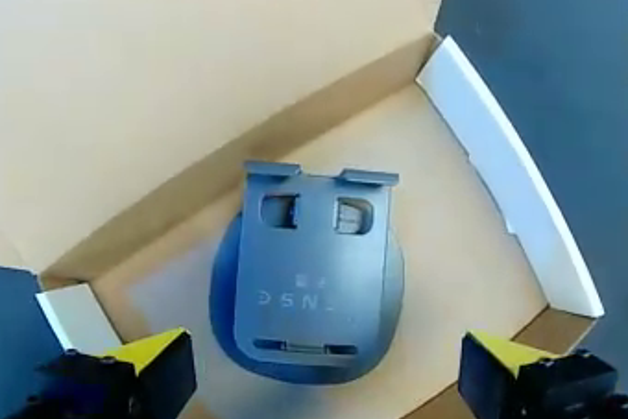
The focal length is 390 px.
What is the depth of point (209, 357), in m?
0.158
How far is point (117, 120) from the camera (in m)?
0.109
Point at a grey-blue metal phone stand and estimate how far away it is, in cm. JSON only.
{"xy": [309, 281], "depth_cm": 14.3}
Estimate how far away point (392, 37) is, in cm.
13.2
